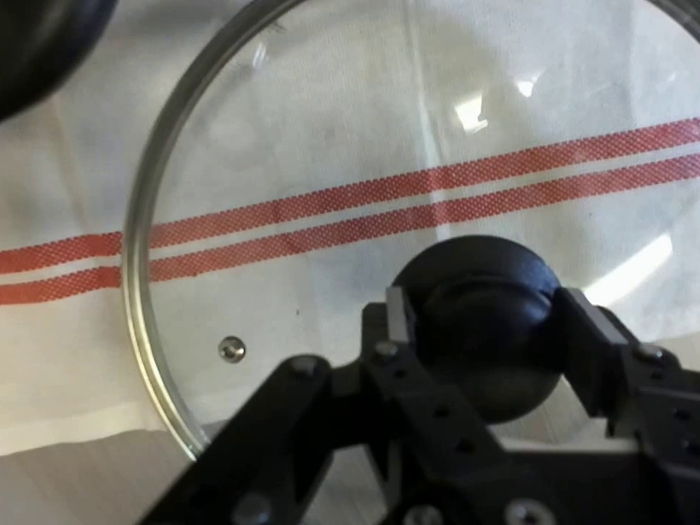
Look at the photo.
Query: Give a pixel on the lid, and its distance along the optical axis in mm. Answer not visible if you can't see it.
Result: (461, 192), 225 millimetres
